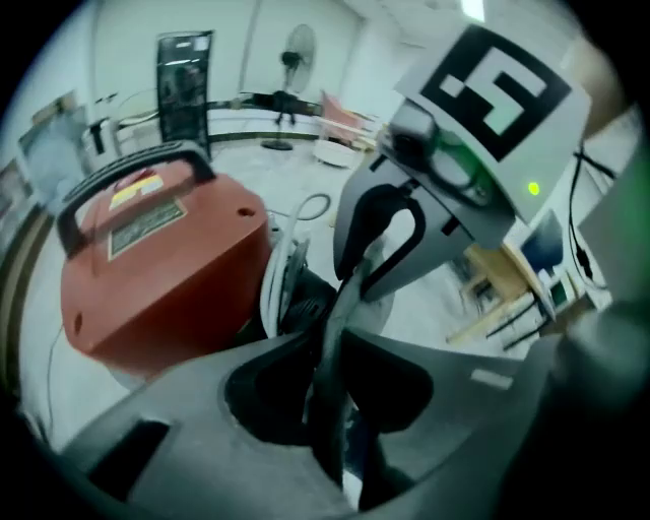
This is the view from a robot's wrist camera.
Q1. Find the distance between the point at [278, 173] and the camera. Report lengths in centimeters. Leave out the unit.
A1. 113.1

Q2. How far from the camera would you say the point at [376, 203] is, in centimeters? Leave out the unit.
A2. 12.3

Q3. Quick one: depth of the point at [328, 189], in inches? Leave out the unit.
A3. 45.1

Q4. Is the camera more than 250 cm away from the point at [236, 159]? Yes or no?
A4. no

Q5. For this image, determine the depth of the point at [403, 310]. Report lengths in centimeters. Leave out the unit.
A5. 61.1

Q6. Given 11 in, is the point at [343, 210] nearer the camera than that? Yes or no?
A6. yes

